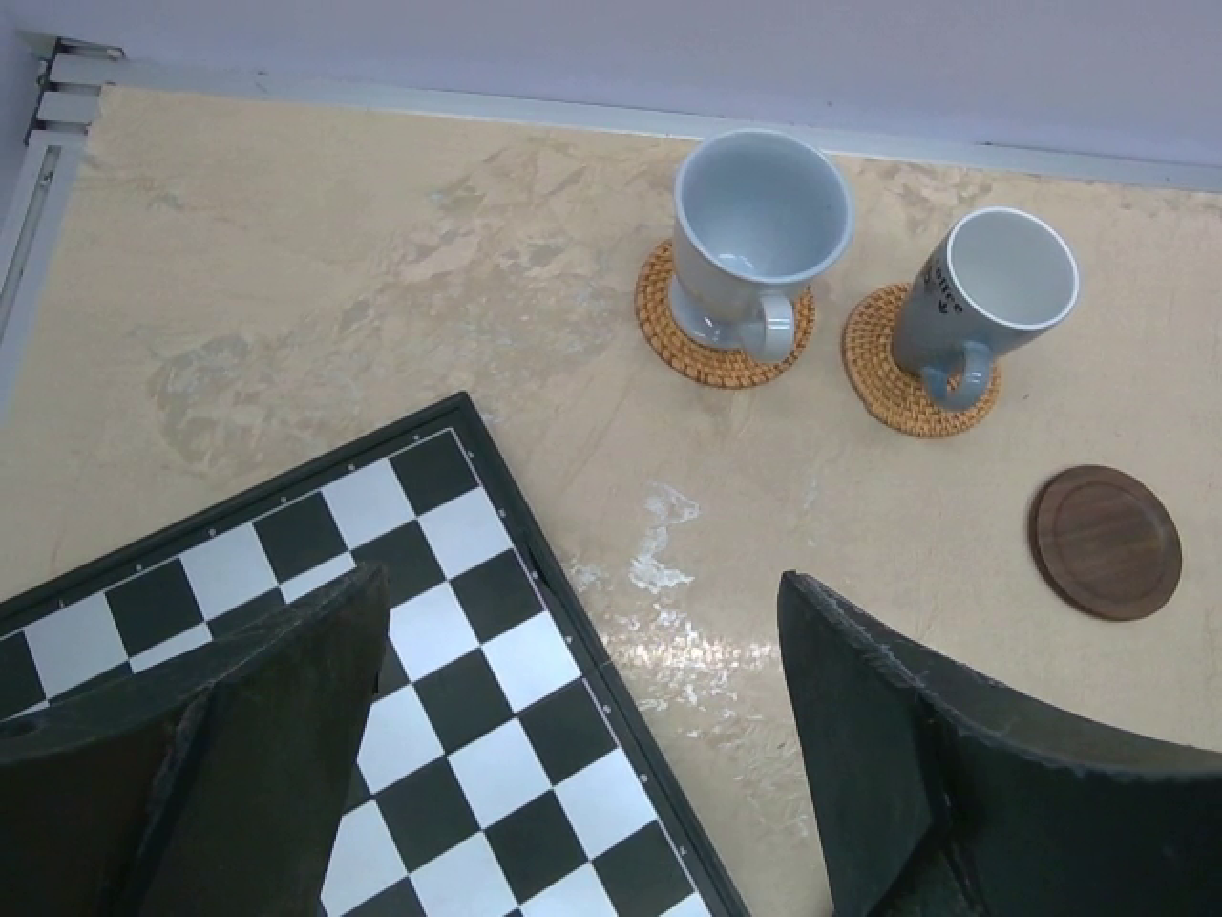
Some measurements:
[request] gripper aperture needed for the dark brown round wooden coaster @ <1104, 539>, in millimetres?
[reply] That'd be about 91 mm.
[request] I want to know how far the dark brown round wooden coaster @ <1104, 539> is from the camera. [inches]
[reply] Depth: 16.5 in.
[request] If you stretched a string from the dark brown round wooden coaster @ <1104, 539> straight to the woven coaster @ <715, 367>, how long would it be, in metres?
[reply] Roughly 0.243 m in a straight line.
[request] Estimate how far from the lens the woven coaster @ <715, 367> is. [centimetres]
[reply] The woven coaster @ <715, 367> sits about 42.9 cm away.
